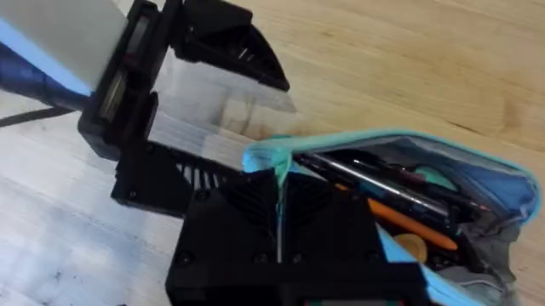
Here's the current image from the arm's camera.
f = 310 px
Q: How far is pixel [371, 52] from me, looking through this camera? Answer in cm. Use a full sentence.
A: Relative to the camera, pixel [371, 52] sits at a depth of 34.6 centimeters.
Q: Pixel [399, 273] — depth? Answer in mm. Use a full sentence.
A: Looking through the camera, pixel [399, 273] is about 100 millimeters away.
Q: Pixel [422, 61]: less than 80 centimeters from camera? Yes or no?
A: yes
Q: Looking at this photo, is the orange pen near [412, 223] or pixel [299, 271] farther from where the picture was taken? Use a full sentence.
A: Comparing pixel [299, 271] and the orange pen near [412, 223], the more distant object is the orange pen near [412, 223].
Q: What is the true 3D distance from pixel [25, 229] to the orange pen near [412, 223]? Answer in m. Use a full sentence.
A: The real-world distance between pixel [25, 229] and the orange pen near [412, 223] is approximately 0.378 meters.
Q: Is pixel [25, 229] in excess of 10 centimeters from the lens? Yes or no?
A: yes
